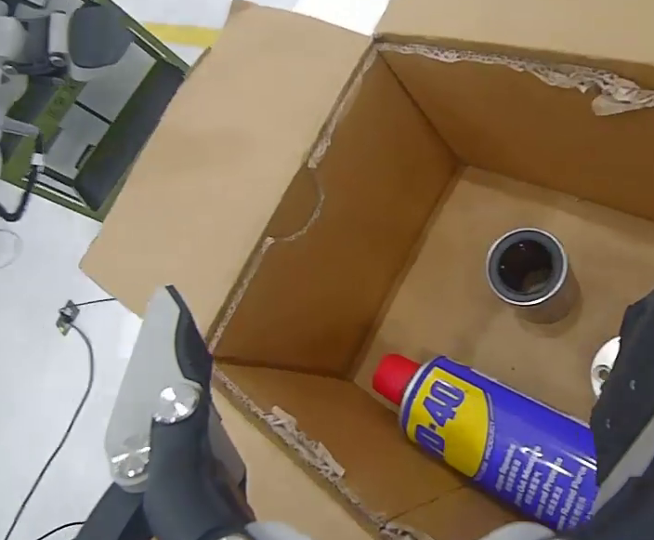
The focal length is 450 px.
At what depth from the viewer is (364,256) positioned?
14.05 inches

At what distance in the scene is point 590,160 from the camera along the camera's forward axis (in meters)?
0.258

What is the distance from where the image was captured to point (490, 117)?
0.933ft

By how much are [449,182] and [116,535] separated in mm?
366

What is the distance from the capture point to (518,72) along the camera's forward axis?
0.718ft

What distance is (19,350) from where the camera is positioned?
2045 millimetres

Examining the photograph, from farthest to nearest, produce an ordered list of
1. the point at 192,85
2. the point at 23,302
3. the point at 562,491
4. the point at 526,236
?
the point at 23,302 > the point at 192,85 > the point at 526,236 > the point at 562,491

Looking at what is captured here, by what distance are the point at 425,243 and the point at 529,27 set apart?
0.209 m

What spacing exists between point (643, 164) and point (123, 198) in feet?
1.151

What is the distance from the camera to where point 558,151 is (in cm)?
27.2

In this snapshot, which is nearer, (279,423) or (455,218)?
(279,423)

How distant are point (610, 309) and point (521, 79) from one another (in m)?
0.174

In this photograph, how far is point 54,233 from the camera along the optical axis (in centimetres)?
222.2

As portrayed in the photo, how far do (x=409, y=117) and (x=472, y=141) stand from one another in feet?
0.179

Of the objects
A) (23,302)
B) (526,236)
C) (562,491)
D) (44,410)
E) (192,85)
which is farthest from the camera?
(23,302)

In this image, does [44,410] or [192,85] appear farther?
[44,410]

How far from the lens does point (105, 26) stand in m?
0.340

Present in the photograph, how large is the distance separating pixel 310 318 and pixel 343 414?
75mm

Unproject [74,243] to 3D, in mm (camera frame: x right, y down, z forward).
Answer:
(-1065, -112, 2082)

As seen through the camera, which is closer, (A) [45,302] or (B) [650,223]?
(B) [650,223]

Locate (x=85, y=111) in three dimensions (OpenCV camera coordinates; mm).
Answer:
(-905, -595, 1824)

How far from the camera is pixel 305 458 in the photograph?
0.734 feet

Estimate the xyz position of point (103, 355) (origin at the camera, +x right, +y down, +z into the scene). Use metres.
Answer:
(-0.768, 0.297, 1.683)
